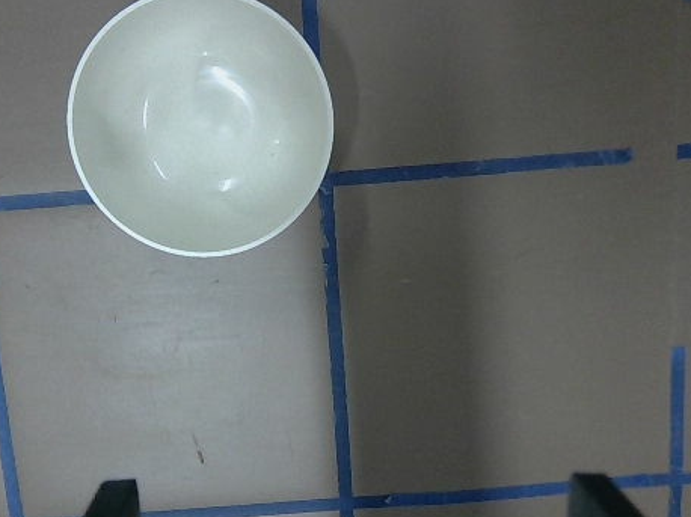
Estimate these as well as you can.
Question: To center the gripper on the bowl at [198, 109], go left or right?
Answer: Left

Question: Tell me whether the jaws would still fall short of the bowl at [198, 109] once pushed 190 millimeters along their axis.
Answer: Yep

